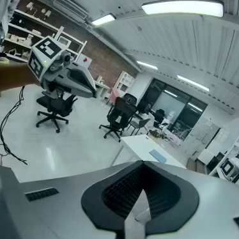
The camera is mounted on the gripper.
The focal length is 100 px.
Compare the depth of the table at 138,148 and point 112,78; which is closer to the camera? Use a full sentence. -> The nearer to the camera, of the table at 138,148 and point 112,78, is the table at 138,148.
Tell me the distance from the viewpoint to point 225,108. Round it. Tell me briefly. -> The depth of point 225,108 is 2.5 m.
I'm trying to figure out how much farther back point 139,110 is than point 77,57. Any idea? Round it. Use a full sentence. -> In this image, point 139,110 is behind point 77,57 by roughly 2.1 m.
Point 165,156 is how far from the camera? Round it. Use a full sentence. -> The estimated depth of point 165,156 from the camera is 1.1 m.
